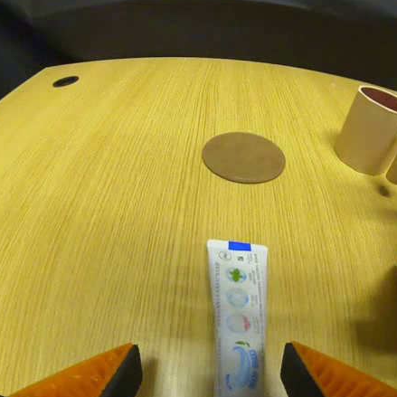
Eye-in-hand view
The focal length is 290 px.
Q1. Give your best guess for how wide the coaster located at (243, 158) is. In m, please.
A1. 0.093 m

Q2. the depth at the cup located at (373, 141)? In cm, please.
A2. 26.4 cm

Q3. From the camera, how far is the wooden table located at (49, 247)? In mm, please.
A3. 224 mm

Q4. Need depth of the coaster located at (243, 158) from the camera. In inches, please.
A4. 11.9 in

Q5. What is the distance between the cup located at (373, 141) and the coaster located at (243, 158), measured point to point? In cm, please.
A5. 14.5 cm

